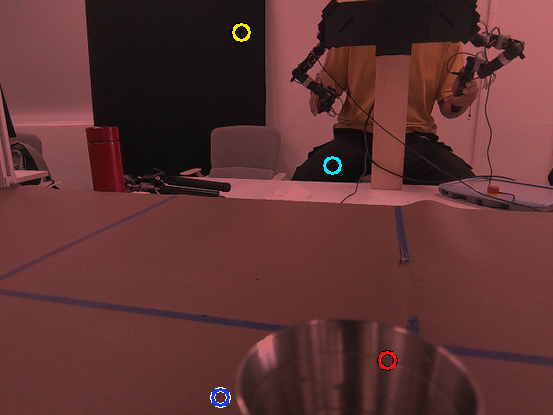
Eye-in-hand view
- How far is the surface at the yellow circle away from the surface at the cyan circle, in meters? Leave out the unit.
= 1.31
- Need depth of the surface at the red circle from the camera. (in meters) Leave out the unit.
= 0.24
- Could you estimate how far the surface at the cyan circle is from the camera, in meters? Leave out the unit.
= 1.50
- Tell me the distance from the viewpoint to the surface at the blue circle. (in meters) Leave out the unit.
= 0.24
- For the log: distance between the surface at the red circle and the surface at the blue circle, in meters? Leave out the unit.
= 0.10
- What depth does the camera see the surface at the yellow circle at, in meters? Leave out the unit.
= 2.38
